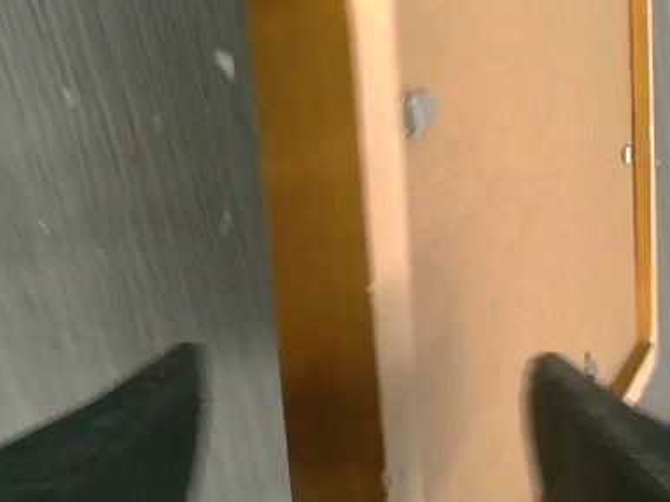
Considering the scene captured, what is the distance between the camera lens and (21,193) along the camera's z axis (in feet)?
0.940

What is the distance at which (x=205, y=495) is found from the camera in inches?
12.84

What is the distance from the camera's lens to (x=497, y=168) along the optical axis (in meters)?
0.206

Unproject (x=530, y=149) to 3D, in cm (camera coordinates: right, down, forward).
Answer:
(6.1, -3.1, 23.1)

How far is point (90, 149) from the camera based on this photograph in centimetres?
29.5

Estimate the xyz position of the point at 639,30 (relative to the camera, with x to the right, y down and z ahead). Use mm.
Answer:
(151, -109, 368)

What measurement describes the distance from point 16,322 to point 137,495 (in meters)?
0.203

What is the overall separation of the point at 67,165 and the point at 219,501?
0.506 feet

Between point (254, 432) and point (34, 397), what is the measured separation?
0.092 m

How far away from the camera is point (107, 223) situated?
11.82 inches

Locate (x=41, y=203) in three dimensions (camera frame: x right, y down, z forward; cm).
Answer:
(-10.9, -1.7, 28.9)

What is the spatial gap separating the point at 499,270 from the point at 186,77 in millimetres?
163

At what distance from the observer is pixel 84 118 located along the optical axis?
29.3 centimetres

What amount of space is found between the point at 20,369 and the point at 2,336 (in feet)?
0.047

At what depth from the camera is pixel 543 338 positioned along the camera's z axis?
0.791 ft

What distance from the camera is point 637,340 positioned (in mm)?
369

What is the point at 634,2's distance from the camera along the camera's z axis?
36.8cm
